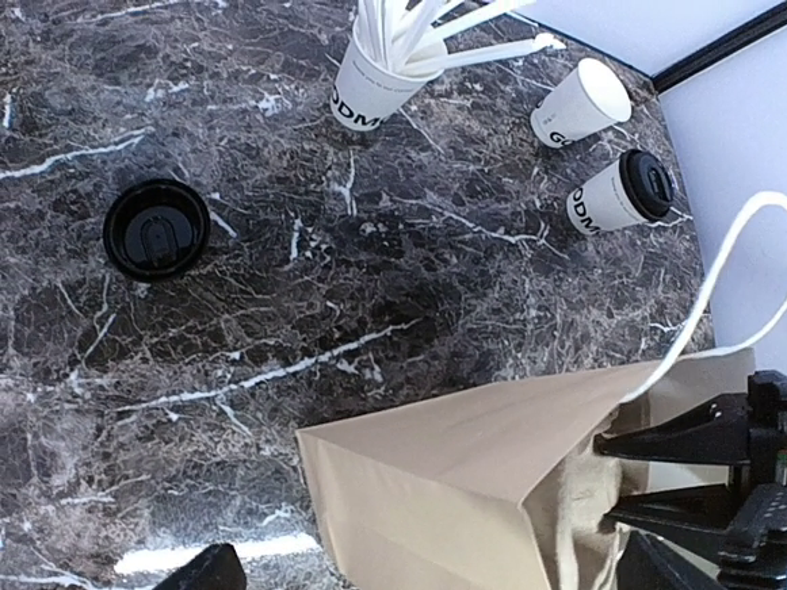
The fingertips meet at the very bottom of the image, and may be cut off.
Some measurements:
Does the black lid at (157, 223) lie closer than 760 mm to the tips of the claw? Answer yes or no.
yes
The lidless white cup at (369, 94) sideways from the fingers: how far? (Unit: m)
Maybe 0.051 m left.
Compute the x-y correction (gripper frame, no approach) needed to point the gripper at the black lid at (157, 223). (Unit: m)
It's 0.223 m left and 0.029 m up in the gripper's frame.
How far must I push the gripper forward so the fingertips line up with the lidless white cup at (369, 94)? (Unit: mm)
It's 357 mm.
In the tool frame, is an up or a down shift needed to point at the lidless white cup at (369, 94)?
It's up.
